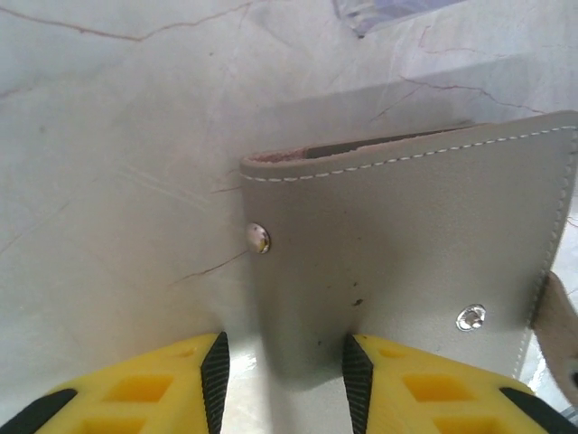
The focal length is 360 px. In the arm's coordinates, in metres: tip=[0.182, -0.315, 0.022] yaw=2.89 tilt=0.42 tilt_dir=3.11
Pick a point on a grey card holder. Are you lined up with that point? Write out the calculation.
Grey card holder: pixel (398, 232)
Spot straight below the gripper: (286, 352)
Gap right in the picture ≈ 0.025 m
Gap up in the picture ≈ 0.033 m
Picture right, in the arm's axes = (cos(yaw), sin(yaw)) = (cos(2.89), sin(2.89)) = (-0.969, 0.249)
Picture up, in the arm's axes = (-sin(yaw), cos(yaw)) = (-0.249, -0.969)
Move = gap right × picture right + gap up × picture up = 0.025 × (-0.969, 0.249) + 0.033 × (-0.249, -0.969) = (-0.032, -0.026) m
Target = tip + move = (0.182, -0.315) + (-0.032, -0.026) = (0.150, -0.341) m
Length of the move = √((-0.032)² + (-0.026)²) = 0.041 m
Lined up (within 0.02 m)? 0.041 ≥ 0.02, so no
